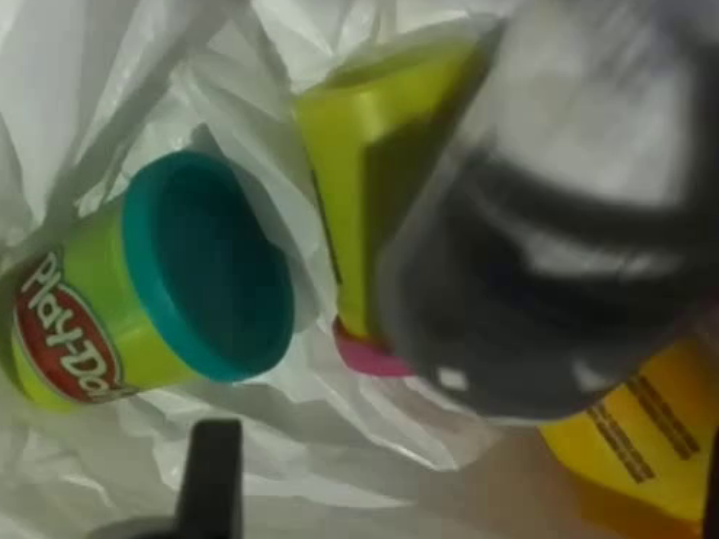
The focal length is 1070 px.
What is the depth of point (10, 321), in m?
0.228
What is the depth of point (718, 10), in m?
0.119
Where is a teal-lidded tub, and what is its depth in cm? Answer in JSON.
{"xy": [141, 292], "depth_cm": 20.7}
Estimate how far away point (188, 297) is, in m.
0.209
